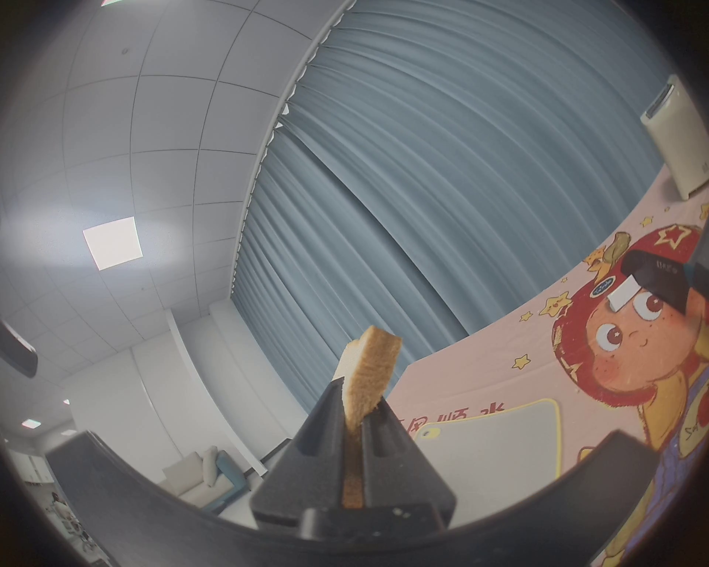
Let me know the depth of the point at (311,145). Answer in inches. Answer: Roughly 47.8 in
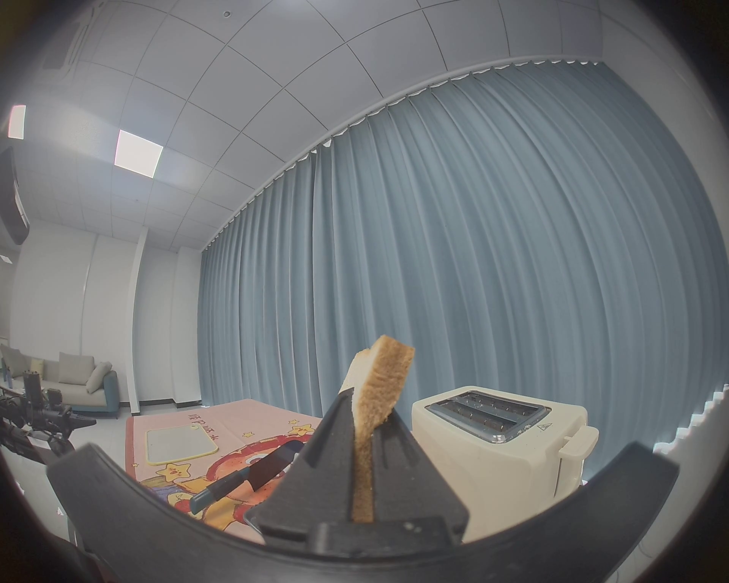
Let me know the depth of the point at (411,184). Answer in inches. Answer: Roughly 42.7 in
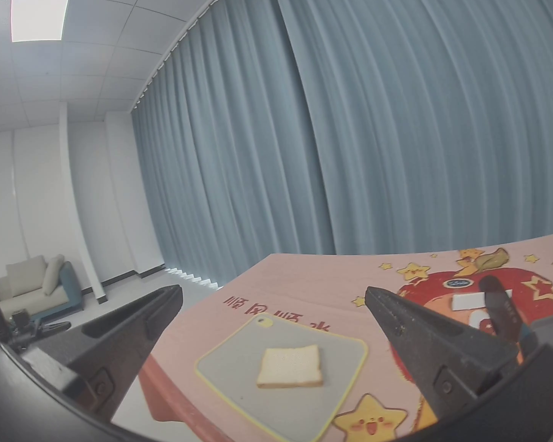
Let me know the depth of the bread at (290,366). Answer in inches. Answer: Roughly 11.2 in
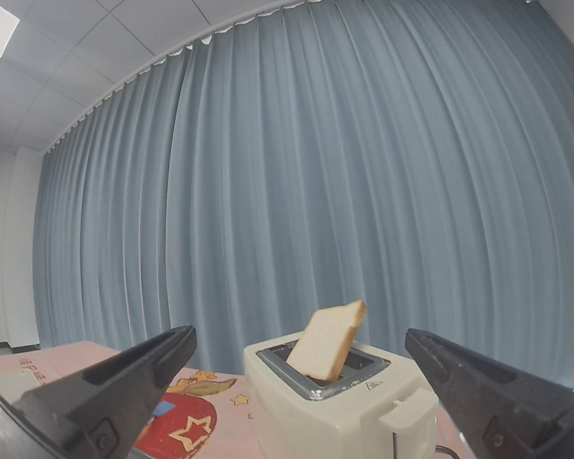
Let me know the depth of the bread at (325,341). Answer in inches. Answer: Roughly 8.5 in
